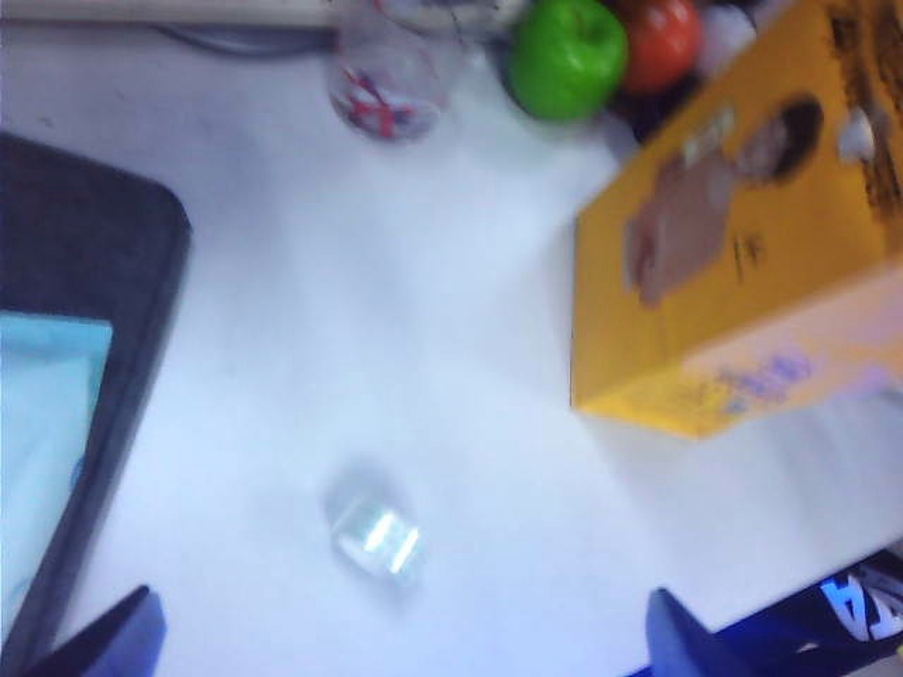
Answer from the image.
**Question:** Would a line sliding down from the top of the photo reach the pale blue wipes packet @ (51,356) before the green apple?
**Answer:** No

**Question:** To bring the green apple toward the pale blue wipes packet @ (51,356), should the gripper drag it rightward in the image?
**Answer:** No

**Question:** By the rule that equal-sized things look smaller with distance, which of two equal-sized objects at these positions would seem largest, the green apple or the pale blue wipes packet @ (51,356)?
**Answer:** The pale blue wipes packet

**Question:** Which way would a fan aimed from the green apple at the pale blue wipes packet @ (51,356) push the air, right or left as seen by the camera?
**Answer:** Left

**Question:** If a robot cleared objects in order of distance from the camera, nearest first, would the green apple be cleared before the pale blue wipes packet @ (51,356)?
**Answer:** No

